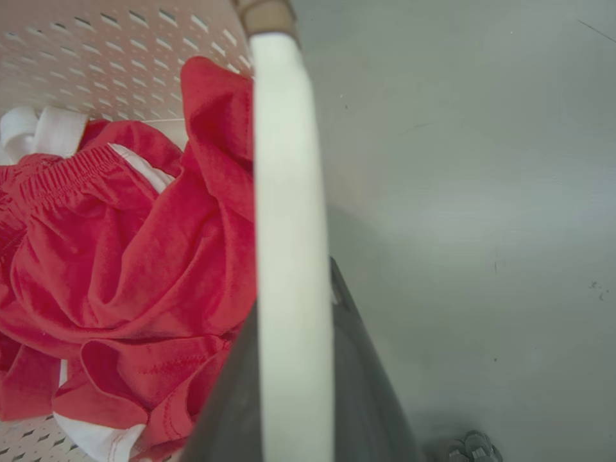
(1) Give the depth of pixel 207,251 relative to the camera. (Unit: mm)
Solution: 138mm.
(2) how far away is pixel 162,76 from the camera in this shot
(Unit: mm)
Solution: 150mm.
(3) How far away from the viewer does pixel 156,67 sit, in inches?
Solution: 5.8in.
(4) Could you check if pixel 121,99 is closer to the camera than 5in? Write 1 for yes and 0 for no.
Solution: 0
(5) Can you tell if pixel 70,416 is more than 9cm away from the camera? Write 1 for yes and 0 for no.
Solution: 1
